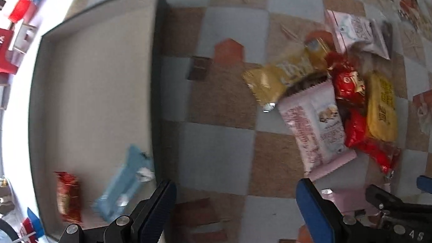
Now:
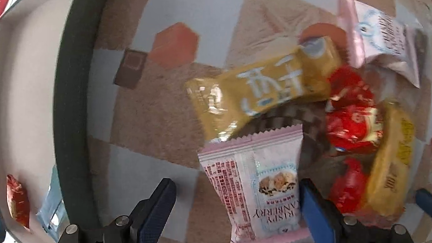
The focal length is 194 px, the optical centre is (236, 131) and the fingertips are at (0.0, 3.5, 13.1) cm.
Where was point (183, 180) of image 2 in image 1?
[243, 140]
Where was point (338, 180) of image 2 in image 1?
[347, 122]
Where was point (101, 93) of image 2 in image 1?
[175, 87]
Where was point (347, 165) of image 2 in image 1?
[350, 112]
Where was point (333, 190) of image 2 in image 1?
[346, 128]
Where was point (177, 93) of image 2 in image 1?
[236, 81]
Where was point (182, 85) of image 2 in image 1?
[238, 76]
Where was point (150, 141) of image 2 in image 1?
[219, 115]
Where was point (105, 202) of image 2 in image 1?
[175, 172]
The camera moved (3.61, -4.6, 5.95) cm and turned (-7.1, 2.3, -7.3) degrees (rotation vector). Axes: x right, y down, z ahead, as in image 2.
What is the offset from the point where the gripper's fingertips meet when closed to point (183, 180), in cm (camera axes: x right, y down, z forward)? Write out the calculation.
Match in image 1: (243, 140)
Lens distortion: small
Corrected for the turn = (243, 140) rotated by (7.1, -2.3, 7.3) degrees = (236, 116)
Shift in y = 116 − 180 = -64 px
Pixels from centre = 116 − 131 = -15 px
Depth = (focal length × move down − pixels from centre × move ahead) ÷ shift = (194 × (-4.6) − (-15) × 5.95) ÷ (-64) = (-892.4 − (-89.25)) ÷ (-64) = -803.15 ÷ (-64) = 12.5 cm
Right of the camera ≈ -3.6 cm
Down from the camera ≈ 3.4 cm
From the fingertips = (right, down, depth) − fingertips = (-3.6, 3.4, 12.5) − (0.0, 3.5, 13.1) = (-3.6, -0.1, -0.6) cm
Between the fingers? maybe
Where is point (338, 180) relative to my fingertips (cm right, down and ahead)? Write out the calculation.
Match in image 1: (347, 122)
Lens distortion: too large to triangulate
Depth by eye ≈ 11.4 cm
Right of the camera ≈ 6.9 cm
Down from the camera ≈ 3.3 cm
From the fingertips = (right, down, depth) − fingertips = (6.9, 3.3, 11.4) − (0.0, 3.5, 13.1) = (6.9, -0.2, -1.7) cm
Between the fingers? no
